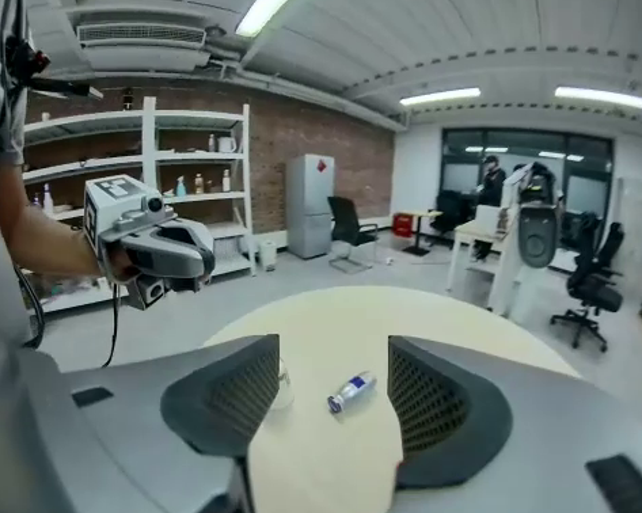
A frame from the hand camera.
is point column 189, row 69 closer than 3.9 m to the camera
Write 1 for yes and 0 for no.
1
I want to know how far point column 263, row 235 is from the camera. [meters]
3.184
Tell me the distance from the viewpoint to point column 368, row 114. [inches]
132.3
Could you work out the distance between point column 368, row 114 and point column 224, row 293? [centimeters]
389.6
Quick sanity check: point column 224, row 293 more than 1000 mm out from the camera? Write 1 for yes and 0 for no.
1
